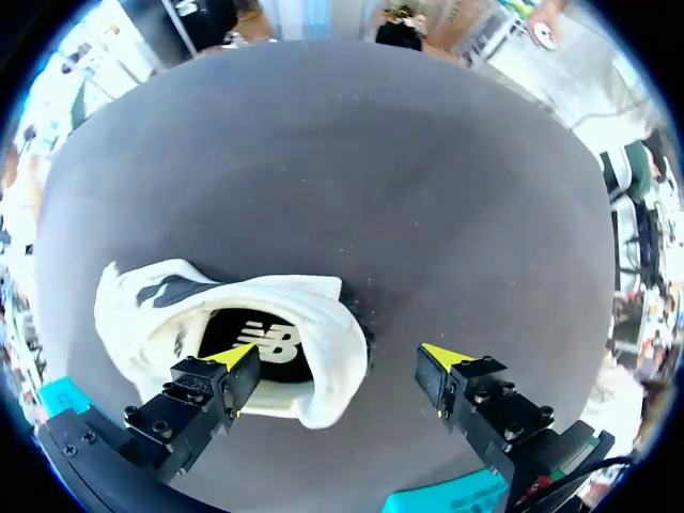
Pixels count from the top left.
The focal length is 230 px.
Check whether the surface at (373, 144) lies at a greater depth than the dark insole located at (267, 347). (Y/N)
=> Y
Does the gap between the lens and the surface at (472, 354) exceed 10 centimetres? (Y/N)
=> Y
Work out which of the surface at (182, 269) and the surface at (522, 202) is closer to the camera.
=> The surface at (182, 269)
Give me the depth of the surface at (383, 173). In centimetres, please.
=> Roughly 20.0 centimetres
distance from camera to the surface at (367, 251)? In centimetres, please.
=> Roughly 19.7 centimetres
